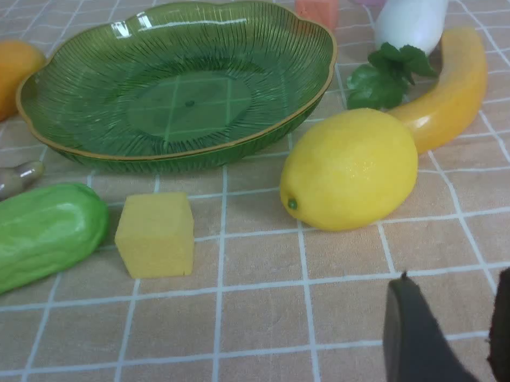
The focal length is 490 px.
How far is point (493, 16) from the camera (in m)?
0.48
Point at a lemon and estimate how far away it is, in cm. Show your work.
Position in the image: (349, 173)
Endpoints: (282, 203), (413, 140)
Size in the image = sqrt((413 - 282)^2 + (203 - 140)^2) = 145 px
Physical size ≈ 8.1 cm
Depth = focal length * physical size / size in the image = 490 * 8.1 / 145 = 27.4 cm
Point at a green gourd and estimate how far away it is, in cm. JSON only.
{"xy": [4, 245], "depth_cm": 26.2}
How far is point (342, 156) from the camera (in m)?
0.25
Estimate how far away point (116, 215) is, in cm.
32.6
